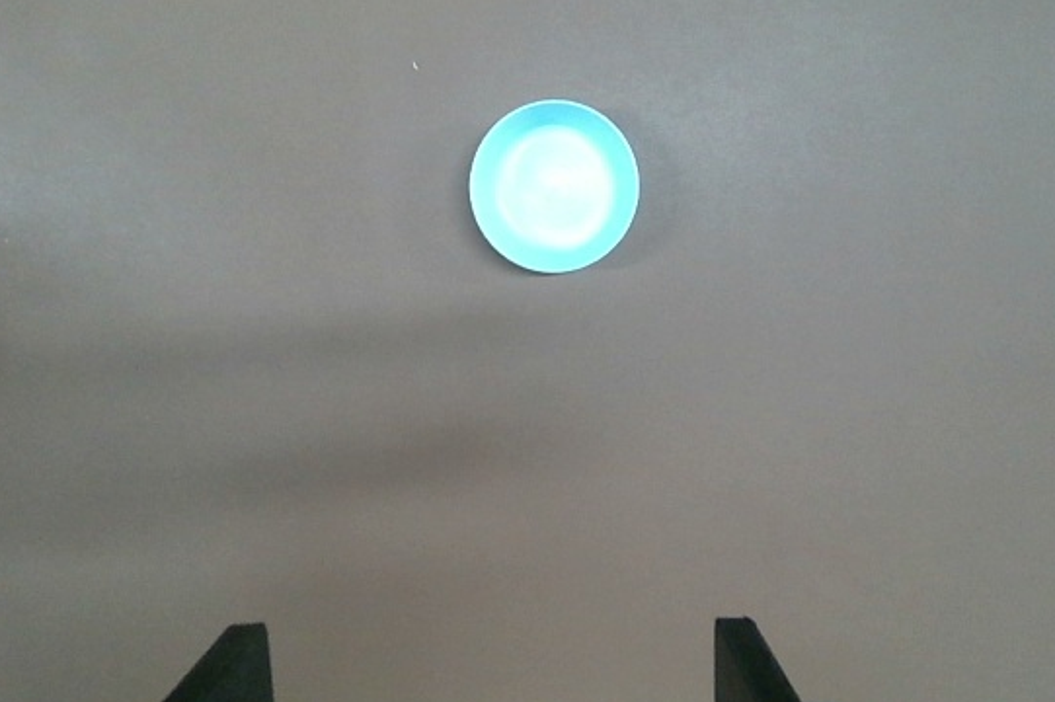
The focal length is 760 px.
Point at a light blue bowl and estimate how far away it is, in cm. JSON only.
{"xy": [552, 178], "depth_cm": 56.7}
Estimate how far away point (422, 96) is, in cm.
56.6
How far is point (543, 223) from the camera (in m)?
0.57
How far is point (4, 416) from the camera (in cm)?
62.0
